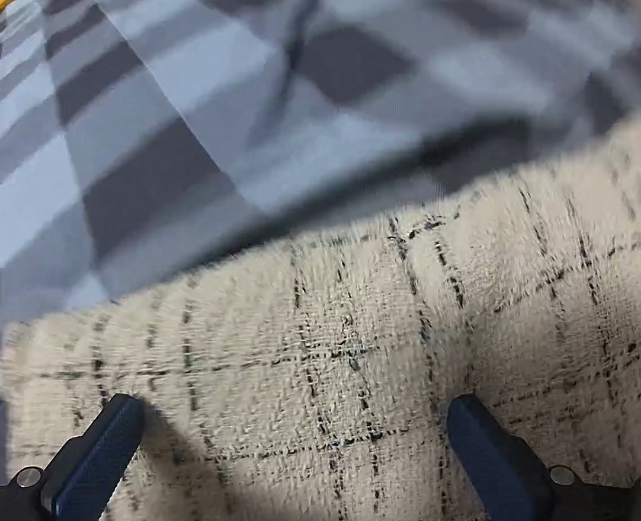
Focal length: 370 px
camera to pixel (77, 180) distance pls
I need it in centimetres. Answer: Its depth is about 17 centimetres.
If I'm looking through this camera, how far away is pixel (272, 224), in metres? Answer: Estimated at 0.16 metres.
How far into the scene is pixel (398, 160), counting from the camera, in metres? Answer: About 0.17 metres.
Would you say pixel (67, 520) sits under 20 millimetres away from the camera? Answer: No
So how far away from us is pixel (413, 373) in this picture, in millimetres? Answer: Roughly 108 millimetres.
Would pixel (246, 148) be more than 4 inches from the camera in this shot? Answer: Yes
